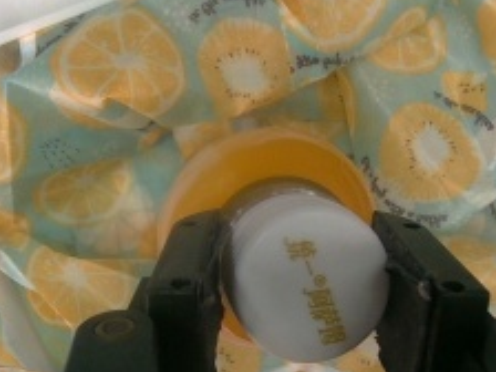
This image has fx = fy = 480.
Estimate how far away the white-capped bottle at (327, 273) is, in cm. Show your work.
Real span ≈ 3.1 cm
Opposite edges: (224, 273), (386, 273)
Span in the image = 386 − 224 = 162 px
Depth = focal length × real span / span in the image = 480 × 3.1 / 162 = 9.2 cm
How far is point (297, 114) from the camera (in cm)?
24.7
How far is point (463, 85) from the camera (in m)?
0.229
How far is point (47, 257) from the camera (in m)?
0.214
